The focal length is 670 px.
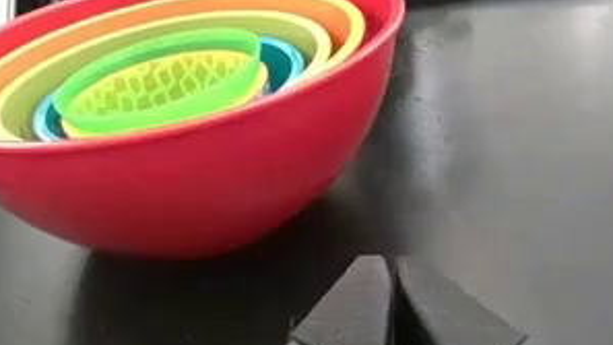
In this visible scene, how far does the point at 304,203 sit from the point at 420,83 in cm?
20.7

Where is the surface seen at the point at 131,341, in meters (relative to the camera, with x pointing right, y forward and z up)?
(-0.079, 0.302, -0.076)

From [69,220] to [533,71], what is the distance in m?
0.36

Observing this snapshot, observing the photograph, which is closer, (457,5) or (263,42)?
(263,42)

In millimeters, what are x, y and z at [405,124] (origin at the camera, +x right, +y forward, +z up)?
(67, 454, 32)

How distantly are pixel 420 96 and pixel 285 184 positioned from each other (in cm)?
21.2

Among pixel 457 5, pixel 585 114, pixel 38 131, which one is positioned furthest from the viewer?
pixel 457 5

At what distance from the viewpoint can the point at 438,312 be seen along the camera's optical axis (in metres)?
0.08

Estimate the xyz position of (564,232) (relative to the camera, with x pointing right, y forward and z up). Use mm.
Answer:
(126, 326, -29)

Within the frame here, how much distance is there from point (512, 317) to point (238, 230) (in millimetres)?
132

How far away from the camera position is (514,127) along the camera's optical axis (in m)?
0.43

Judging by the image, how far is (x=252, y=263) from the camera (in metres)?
0.34

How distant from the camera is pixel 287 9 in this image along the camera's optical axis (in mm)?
428

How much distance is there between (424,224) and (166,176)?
5.56 inches

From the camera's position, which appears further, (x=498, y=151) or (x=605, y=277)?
(x=498, y=151)

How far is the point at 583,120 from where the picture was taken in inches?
16.79

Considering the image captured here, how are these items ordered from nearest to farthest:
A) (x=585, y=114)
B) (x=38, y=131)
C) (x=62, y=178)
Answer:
(x=62, y=178) < (x=38, y=131) < (x=585, y=114)

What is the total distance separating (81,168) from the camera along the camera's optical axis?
0.886ft

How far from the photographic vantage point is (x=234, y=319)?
305 mm

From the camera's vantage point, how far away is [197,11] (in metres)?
0.46

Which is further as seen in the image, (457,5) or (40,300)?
(457,5)

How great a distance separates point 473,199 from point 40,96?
9.86 inches

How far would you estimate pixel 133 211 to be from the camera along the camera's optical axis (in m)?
0.29
